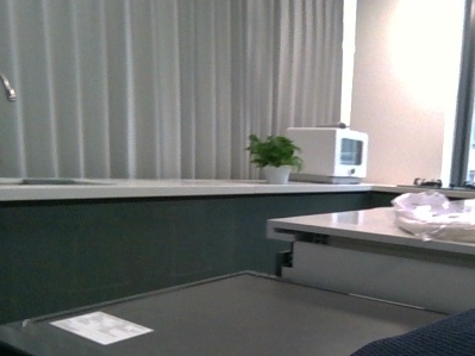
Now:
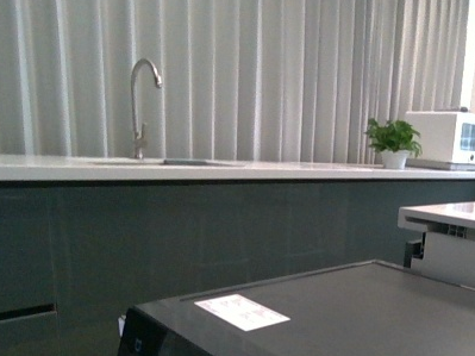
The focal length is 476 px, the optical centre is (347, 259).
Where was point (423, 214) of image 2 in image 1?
[289, 225]
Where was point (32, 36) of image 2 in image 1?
out of view
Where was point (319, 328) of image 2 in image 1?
[182, 336]
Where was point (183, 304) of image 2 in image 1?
[38, 325]
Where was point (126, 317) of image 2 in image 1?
out of view
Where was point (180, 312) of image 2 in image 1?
[33, 333]
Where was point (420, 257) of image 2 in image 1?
[290, 266]
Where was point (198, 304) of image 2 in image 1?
[54, 323]
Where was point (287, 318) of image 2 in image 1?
[150, 330]
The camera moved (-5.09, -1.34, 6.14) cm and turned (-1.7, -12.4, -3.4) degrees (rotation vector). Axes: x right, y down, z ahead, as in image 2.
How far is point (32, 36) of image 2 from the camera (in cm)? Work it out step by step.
Match in image 1: out of view, so can't triangulate
Depth by eye ~ 186.4 cm
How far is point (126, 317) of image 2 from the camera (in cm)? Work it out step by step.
Match in image 1: out of view, so can't triangulate
Depth by eye ~ 63.4 cm
